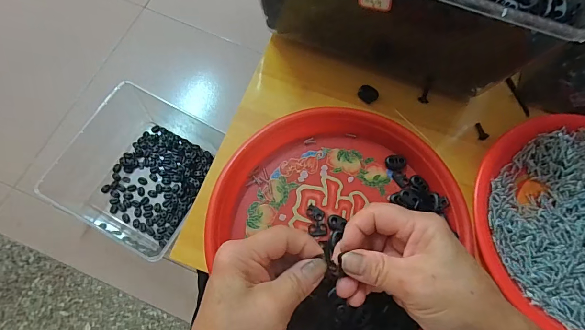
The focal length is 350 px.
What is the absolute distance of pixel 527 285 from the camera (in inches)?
12.59

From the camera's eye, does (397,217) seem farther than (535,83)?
No

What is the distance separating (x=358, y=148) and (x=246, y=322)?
8.60 inches

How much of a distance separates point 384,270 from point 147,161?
78.6 cm

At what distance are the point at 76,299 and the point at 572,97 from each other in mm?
963

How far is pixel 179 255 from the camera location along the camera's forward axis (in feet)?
1.073

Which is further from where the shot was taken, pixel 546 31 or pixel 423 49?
pixel 423 49

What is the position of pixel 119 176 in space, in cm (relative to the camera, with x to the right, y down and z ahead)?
(-43.5, 3.0, 87.2)

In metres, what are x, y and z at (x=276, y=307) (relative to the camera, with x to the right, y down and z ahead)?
(-0.010, 0.088, 0.214)

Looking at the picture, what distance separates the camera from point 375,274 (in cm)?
23.7

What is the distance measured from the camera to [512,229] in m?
0.337

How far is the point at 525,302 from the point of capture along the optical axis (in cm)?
31.0

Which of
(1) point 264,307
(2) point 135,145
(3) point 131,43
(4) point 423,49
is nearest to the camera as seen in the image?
(1) point 264,307

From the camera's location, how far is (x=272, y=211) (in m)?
0.341

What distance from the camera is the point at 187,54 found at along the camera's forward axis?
102.4cm

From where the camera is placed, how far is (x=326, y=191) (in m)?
0.349

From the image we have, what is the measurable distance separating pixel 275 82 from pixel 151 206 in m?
0.592

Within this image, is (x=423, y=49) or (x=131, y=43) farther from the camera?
(x=131, y=43)

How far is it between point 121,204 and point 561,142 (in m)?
0.862

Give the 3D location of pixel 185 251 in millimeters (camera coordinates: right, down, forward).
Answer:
(-101, 82, 327)

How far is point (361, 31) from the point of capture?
1.233ft

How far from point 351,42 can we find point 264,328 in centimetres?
29.9

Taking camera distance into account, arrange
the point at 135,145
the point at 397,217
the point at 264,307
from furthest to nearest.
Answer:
the point at 135,145 → the point at 397,217 → the point at 264,307
